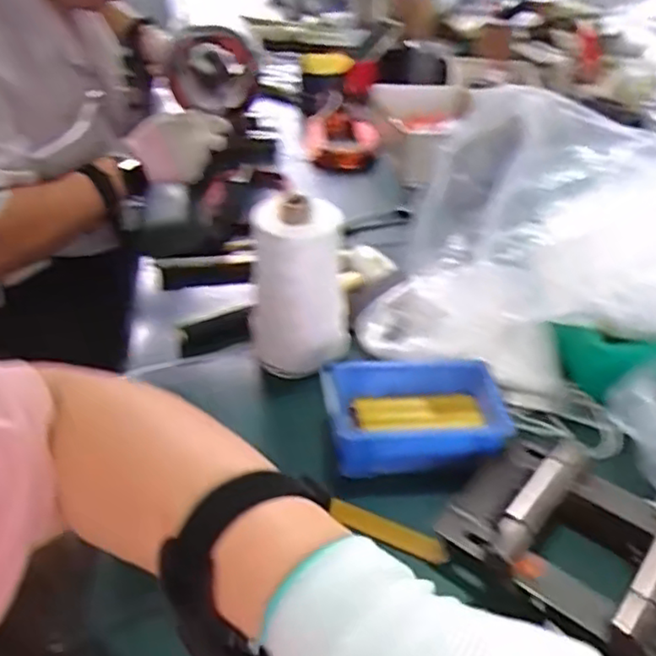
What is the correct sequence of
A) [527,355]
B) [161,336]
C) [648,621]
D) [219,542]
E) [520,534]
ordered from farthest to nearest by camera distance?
[161,336] > [527,355] > [520,534] > [648,621] > [219,542]

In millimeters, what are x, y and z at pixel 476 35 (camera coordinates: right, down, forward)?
(324, -636, 1449)

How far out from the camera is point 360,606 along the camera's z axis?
22.8cm

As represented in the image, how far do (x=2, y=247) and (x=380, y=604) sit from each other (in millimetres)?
732

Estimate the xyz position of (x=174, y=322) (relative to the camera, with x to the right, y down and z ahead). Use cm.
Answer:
(-17.3, -0.5, 74.8)

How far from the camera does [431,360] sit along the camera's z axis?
2.052 feet

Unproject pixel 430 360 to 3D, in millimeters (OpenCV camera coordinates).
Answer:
(98, 31, 626)

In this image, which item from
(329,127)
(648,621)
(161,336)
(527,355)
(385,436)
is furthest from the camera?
(329,127)

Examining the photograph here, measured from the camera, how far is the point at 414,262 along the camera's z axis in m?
0.74

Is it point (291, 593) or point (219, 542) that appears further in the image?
point (219, 542)

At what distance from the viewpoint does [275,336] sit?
684 mm

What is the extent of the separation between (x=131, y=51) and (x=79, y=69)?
0.971ft

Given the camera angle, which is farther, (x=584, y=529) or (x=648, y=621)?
(x=584, y=529)

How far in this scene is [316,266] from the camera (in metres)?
0.61

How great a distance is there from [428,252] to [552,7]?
1.14 meters

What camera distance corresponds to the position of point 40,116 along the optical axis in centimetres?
87.8

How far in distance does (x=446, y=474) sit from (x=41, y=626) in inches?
28.62

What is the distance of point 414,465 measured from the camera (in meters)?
0.57

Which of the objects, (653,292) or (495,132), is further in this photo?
(495,132)

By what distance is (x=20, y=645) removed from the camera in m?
0.98

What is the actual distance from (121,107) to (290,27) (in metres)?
0.71

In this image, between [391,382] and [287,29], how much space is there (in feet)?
4.09

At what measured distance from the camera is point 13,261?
2.744 feet
